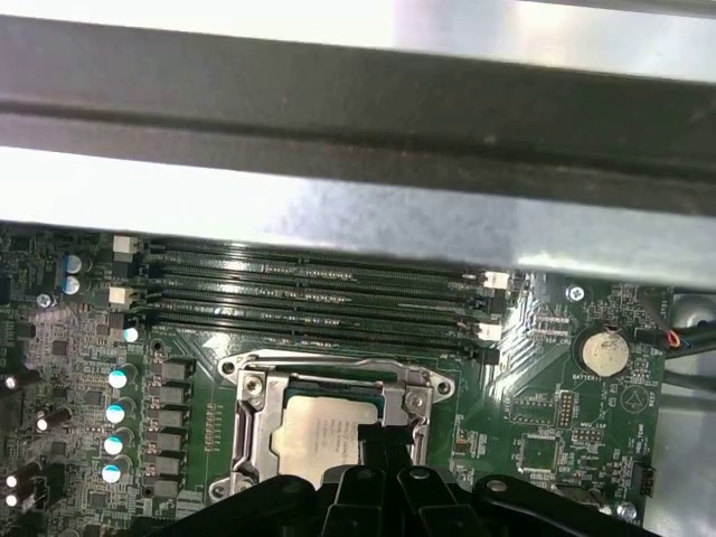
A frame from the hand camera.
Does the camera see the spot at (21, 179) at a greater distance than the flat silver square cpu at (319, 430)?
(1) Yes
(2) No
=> 2
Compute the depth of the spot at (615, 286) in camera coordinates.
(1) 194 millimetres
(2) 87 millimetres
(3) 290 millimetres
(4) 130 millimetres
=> 1
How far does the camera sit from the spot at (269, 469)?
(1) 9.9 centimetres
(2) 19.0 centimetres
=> 2
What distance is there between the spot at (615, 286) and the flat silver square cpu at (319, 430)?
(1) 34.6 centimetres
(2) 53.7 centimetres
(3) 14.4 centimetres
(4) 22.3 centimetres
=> 3
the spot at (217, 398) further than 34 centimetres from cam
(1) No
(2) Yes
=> 1
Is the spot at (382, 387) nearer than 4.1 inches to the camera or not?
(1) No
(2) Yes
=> 1
